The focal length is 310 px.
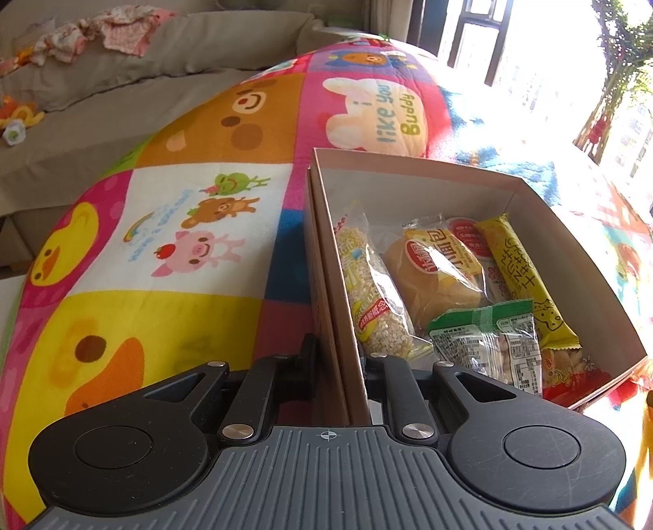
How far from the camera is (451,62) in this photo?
2678 mm

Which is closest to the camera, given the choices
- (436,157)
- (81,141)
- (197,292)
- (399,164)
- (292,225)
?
(197,292)

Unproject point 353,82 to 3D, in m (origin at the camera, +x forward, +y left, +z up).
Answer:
(0.360, -0.033, 0.255)

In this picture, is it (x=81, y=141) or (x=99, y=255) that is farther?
(x=81, y=141)

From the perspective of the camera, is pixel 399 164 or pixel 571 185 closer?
pixel 399 164

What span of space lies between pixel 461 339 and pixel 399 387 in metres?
0.093

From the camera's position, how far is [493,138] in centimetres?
35.9

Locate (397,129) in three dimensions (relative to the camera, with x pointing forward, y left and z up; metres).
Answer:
(0.341, -0.084, 0.172)

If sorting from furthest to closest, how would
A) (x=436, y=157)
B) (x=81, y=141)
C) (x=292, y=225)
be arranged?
(x=81, y=141) > (x=436, y=157) > (x=292, y=225)

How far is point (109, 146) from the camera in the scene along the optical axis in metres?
0.546

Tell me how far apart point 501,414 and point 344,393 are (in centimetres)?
5.0

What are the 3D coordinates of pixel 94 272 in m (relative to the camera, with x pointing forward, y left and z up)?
(0.210, 0.205, -0.003)

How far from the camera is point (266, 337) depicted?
0.557 feet

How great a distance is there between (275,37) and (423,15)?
0.580 m

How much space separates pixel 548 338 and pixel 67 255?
1.491 feet

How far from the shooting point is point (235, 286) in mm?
192

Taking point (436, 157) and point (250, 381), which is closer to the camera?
point (250, 381)

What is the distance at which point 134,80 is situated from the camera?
33.84 inches

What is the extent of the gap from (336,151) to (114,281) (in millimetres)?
195

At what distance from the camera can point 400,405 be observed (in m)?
0.069

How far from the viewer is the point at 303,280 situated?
20.3cm

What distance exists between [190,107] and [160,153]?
0.462 m

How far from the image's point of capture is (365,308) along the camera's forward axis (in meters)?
0.157
